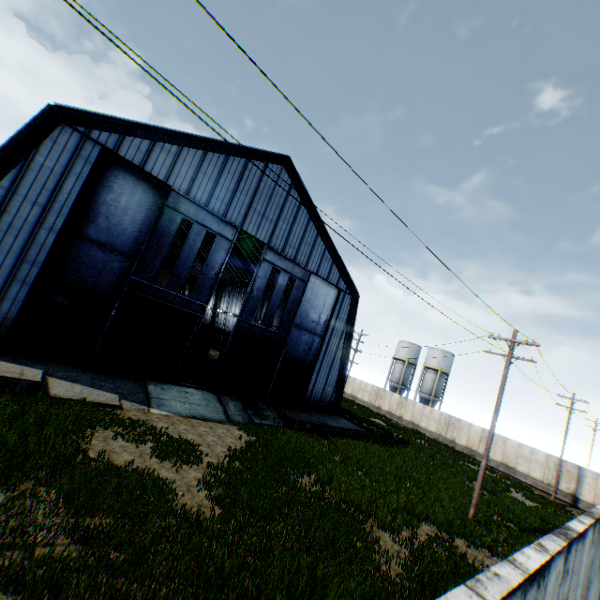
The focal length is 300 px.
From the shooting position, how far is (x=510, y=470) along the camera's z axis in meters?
32.3

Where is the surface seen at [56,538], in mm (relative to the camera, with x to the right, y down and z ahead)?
(-4891, 4797, 6031)

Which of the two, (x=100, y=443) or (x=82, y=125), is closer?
(x=100, y=443)

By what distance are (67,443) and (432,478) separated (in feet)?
61.7

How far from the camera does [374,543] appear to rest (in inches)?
379

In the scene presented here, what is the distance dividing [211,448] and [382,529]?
7.28m

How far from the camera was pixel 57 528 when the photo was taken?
20.1 feet

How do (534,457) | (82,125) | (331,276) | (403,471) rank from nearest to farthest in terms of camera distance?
(82,125)
(403,471)
(331,276)
(534,457)

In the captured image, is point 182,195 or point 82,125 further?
point 182,195

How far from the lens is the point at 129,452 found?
1016 cm

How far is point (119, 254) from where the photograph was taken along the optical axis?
16.2m

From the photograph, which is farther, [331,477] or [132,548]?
[331,477]

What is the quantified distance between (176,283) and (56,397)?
7734 millimetres

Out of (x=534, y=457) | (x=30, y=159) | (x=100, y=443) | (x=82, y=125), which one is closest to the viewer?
(x=100, y=443)

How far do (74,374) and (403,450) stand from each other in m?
22.4

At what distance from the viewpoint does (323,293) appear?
2511cm

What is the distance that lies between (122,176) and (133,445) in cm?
1329

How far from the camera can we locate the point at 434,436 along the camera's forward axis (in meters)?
38.8

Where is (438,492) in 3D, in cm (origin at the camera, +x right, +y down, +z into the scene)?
(775, 1080, 1681)

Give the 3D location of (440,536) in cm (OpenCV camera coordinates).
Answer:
(560, 946, 1199)

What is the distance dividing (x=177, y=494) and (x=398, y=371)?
1925 inches

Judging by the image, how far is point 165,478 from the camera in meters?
9.20

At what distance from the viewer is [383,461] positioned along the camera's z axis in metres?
19.5
